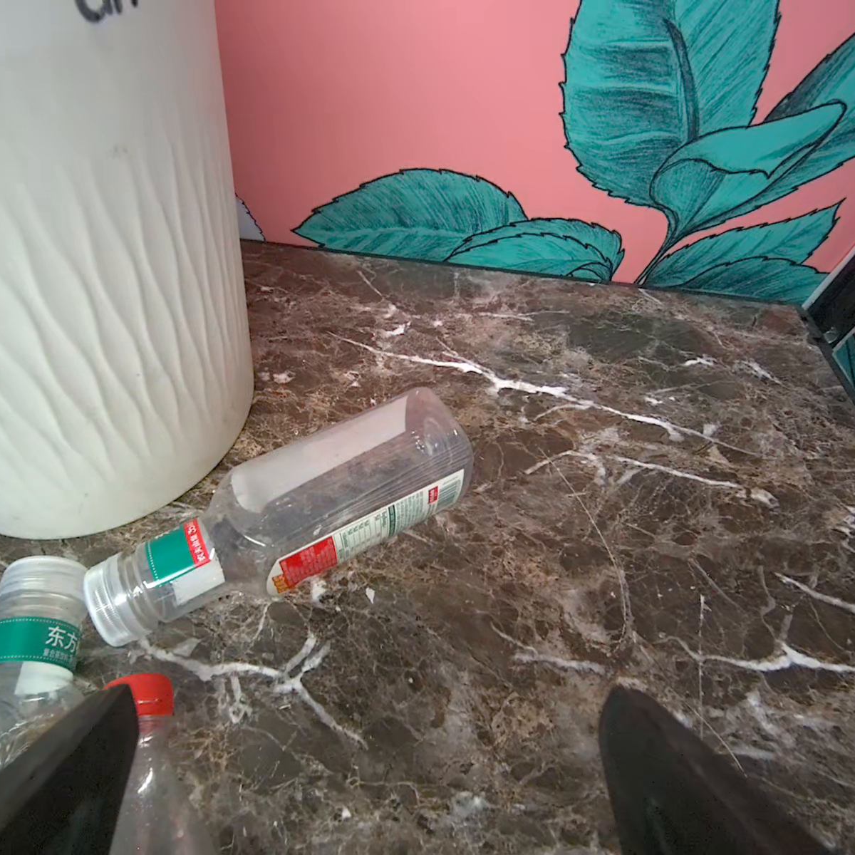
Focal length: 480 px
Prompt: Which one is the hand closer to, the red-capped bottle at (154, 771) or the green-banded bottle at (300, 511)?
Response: green-banded bottle

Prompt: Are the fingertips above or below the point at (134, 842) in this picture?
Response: above

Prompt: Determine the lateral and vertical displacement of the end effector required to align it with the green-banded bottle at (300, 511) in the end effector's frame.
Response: 1.1 inches left, then 2.0 inches down

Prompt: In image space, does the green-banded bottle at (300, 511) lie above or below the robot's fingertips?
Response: above

